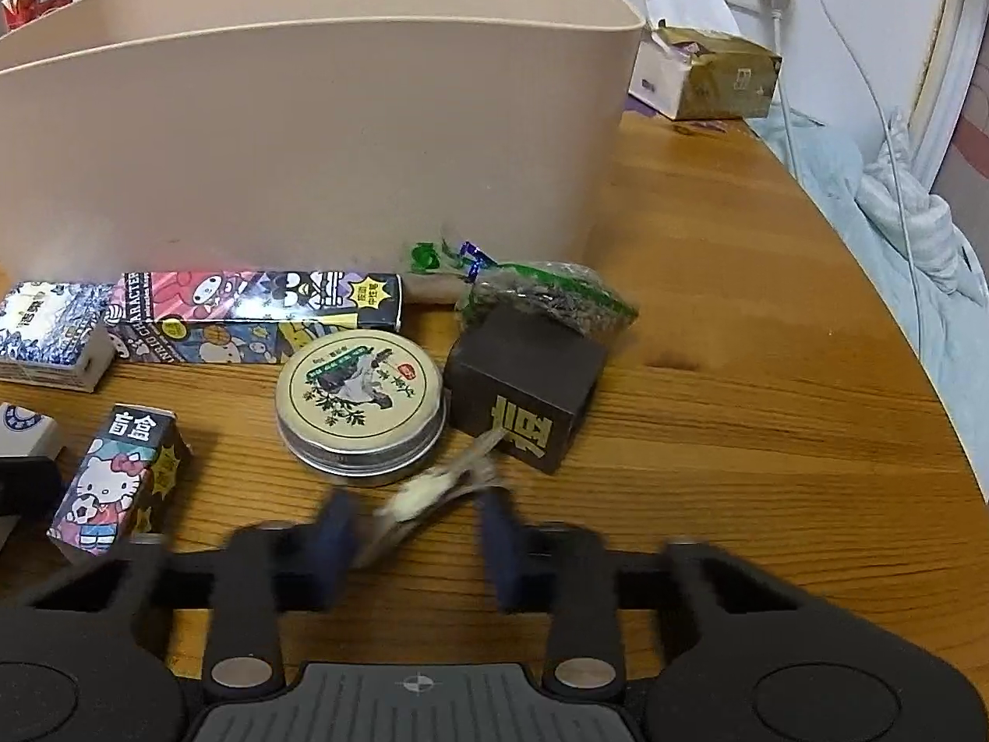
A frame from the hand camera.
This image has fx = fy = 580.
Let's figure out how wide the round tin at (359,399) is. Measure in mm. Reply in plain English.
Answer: The round tin at (359,399) has a width of 51 mm.
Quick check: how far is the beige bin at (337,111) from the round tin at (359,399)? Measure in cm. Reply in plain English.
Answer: Measured point to point, the beige bin at (337,111) and the round tin at (359,399) are 8.7 cm apart.
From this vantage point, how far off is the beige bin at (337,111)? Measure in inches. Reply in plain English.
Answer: Along the camera's viewing axis, the beige bin at (337,111) is 6.2 in out.
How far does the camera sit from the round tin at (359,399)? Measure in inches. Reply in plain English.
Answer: The estimated depth of the round tin at (359,399) from the camera is 6.9 in.
